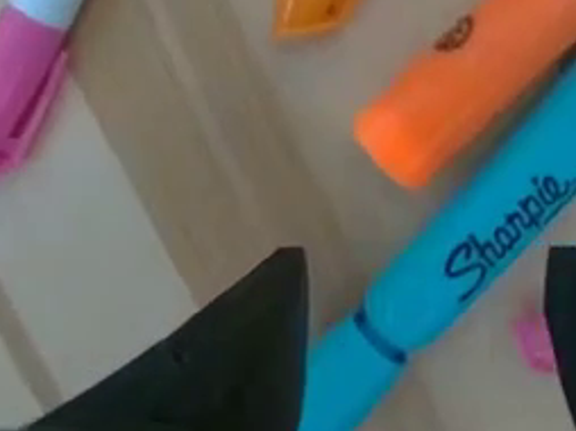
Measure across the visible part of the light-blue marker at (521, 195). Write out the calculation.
Actual span ≈ 1.5 cm
Opposite edges: (489, 164), (549, 222)
Span in the image = √((549 - 489)² + (222 - 164)²) = 83 px
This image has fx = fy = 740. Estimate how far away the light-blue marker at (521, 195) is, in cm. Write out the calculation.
Depth = focal length · actual span / span in the image = 740 · 1.5 / 83 = 13.4 cm
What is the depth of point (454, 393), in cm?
15.6
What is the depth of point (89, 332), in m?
0.160
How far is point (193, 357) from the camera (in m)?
0.072
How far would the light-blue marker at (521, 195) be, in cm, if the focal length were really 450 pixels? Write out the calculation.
Depth = focal length · actual span / span in the image = 450 · 1.5 / 83 = 8.1 cm
